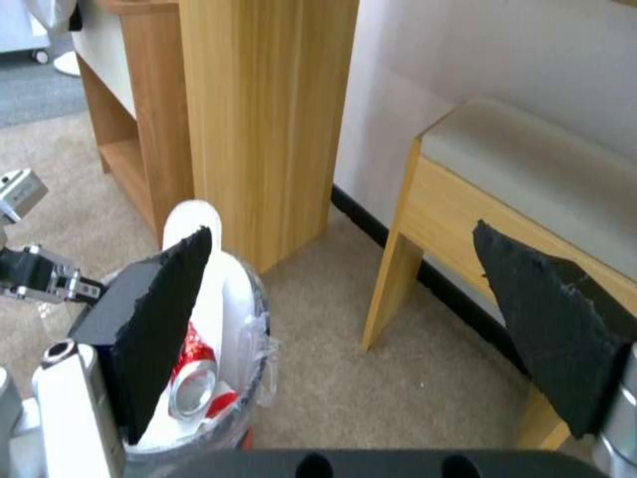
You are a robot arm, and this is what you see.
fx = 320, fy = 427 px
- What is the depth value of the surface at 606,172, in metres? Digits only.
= 0.463
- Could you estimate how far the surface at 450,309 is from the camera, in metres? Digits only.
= 0.809
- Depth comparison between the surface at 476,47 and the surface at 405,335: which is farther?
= surface at 405,335
